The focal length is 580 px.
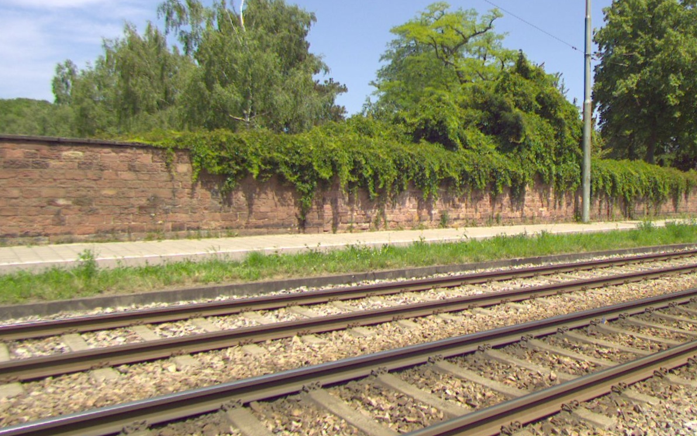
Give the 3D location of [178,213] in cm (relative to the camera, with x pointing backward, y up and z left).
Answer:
(-1399, 10, 386)

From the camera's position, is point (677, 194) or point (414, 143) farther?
point (677, 194)

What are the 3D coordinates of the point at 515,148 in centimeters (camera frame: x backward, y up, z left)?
(-2054, 241, -609)

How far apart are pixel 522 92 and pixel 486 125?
1892 millimetres

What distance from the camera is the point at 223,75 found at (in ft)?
101

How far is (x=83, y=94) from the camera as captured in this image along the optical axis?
56.5 m

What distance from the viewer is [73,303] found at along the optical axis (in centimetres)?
739

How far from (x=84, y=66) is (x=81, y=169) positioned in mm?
47911

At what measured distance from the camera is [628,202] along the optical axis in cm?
2558

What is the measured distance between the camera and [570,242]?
13435 millimetres

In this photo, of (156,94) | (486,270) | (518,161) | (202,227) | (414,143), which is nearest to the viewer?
(486,270)

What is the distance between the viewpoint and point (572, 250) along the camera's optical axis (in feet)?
42.1

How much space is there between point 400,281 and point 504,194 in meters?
12.5

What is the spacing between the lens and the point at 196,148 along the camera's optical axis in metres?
14.0

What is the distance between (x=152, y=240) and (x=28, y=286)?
6222 millimetres

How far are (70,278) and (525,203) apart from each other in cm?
1660

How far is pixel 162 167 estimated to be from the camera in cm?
1375

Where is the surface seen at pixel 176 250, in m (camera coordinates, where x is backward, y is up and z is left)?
(-12.05, -0.60, 3.35)

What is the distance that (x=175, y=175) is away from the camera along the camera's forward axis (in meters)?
13.9

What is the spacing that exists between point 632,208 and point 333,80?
123 feet

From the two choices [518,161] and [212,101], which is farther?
[212,101]

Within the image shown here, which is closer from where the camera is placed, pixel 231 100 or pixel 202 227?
pixel 202 227

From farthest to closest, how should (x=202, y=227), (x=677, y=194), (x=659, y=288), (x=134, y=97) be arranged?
(x=134, y=97) → (x=677, y=194) → (x=202, y=227) → (x=659, y=288)
